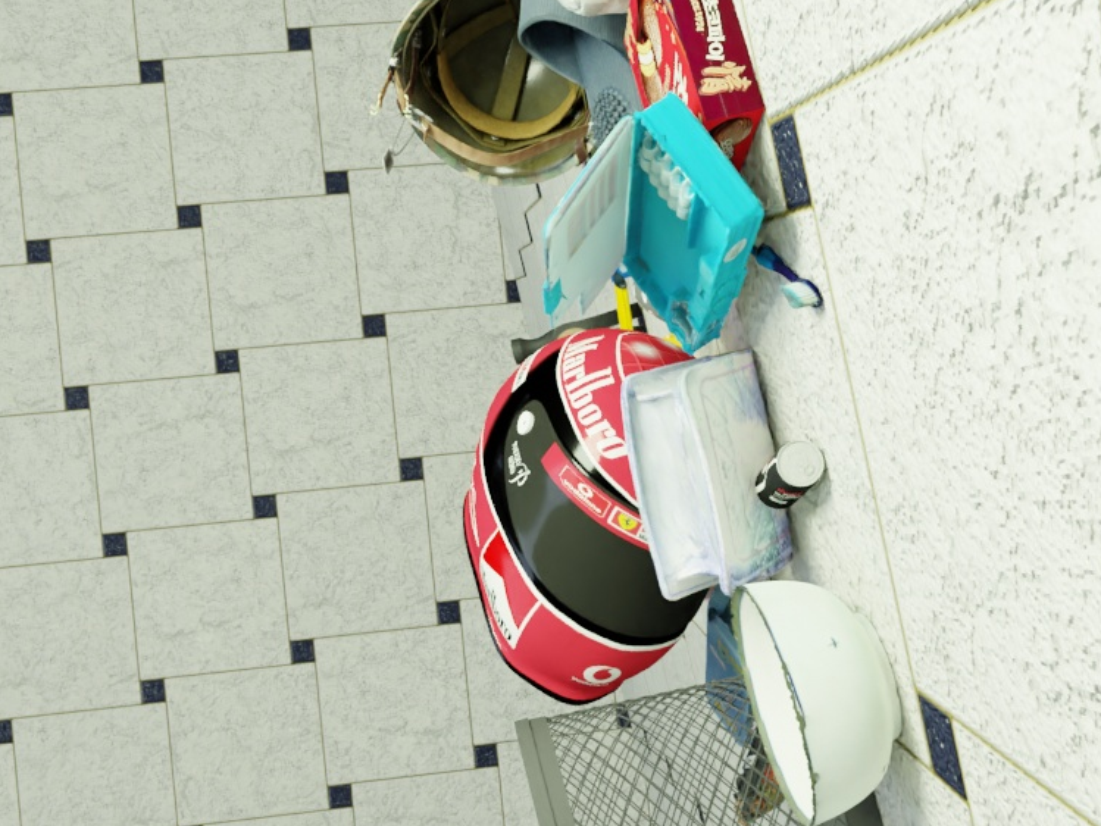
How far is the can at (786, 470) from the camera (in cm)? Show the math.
Edges: (759, 499), (820, 448)
True size ≈ 5.1 cm
Size in pixels = √((820 - 759)² + (499 - 448)²) = 80 px
Focal length ≈ 1350 px
Depth = focal length × true size / size in pixels = 1350 × 5.1 / 80 = 86.1 cm
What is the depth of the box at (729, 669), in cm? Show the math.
Edges: (712, 591), (741, 747)
True size ≈ 14.0 cm
Size in pixels = √((741 - 712)² + (747 - 591)²) = 159 px
Depth = focal length × true size / size in pixels = 1350 × 14.0 / 159 = 118.9 cm
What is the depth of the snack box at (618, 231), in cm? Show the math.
Edges: (619, 146), (619, 282)
True size ≈ 12.9 cm
Size in pixels = 282 - 146 = 136 px
Depth = focal length × true size / size in pixels = 1350 × 12.9 / 136 = 128.1 cm
